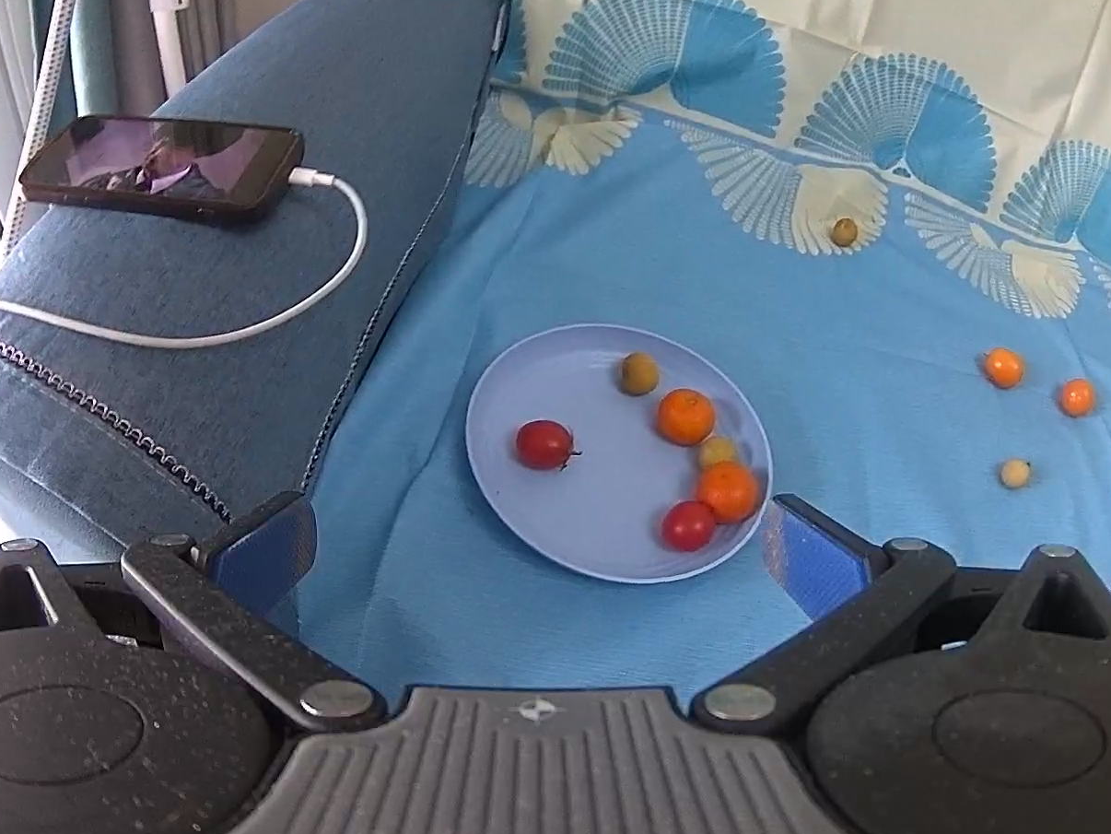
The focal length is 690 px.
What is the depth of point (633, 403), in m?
0.450
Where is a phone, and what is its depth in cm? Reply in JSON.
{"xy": [185, 169], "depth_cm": 30.3}
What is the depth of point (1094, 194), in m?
0.652
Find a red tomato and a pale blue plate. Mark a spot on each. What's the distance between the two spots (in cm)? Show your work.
Red tomato: pixel (543, 443), depth ~ 39.6 cm
Pale blue plate: pixel (595, 514), depth ~ 39.1 cm
Gap across the image ~ 5.1 cm
Depth gap = 39.6 - 39.1 = 0.5 cm
Total distance = sqrt(gap across the image**2 + depth gap**2) = sqrt(5.1**2 + 0.5**2) = 5.1 cm
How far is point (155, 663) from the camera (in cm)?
6.0
